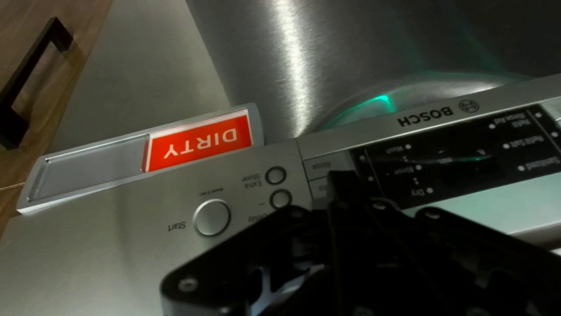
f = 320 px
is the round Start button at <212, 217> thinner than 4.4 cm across yes
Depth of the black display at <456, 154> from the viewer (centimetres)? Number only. 18.7
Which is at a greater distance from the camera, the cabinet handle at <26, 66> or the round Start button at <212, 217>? cabinet handle
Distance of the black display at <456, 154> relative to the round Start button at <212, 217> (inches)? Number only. 5.8
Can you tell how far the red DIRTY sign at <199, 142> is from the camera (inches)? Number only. 9.3
